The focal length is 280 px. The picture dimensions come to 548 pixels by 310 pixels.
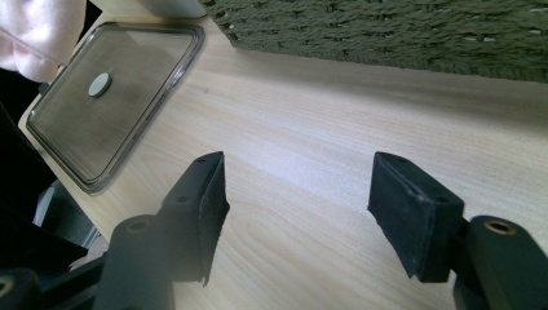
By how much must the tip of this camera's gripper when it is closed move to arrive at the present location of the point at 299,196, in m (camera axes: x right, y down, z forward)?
(0.006, 0.018, 0.051)

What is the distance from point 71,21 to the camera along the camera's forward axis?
202 mm

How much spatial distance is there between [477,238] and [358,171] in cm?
9.3

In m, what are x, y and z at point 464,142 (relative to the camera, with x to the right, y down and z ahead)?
(0.092, -0.005, 0.134)

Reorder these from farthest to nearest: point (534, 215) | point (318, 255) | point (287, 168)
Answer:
point (287, 168) > point (318, 255) > point (534, 215)

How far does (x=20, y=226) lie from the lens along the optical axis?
41.6 centimetres

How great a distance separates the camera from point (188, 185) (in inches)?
3.13

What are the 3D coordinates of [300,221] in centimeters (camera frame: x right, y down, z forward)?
(1.5, 3.8, 15.6)

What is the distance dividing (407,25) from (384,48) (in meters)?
0.02

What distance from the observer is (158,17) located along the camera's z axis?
36.6cm

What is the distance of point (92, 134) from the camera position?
0.32 m

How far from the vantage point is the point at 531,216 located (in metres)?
0.11

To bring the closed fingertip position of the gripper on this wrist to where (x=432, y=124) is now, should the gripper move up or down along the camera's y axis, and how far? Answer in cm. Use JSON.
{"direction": "up", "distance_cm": 2.2}

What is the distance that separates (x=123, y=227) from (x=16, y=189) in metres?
1.52

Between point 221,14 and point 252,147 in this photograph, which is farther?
point 221,14

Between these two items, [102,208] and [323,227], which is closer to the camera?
[323,227]

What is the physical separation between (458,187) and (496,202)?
1.5 centimetres

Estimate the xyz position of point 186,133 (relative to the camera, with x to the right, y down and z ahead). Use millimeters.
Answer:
(-74, -17, 238)

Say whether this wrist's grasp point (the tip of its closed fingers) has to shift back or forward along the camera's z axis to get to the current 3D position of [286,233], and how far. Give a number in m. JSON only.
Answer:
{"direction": "forward", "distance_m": 0.045}

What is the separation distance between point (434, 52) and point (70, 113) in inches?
16.62

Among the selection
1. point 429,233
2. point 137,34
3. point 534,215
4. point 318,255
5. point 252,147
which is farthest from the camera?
point 137,34

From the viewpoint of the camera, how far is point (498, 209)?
117 millimetres

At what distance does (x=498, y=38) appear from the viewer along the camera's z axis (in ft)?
0.40

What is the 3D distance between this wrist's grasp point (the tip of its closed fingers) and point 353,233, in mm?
54

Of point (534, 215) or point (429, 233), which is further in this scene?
point (534, 215)

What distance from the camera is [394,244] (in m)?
0.09

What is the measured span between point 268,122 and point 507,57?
13.4 centimetres
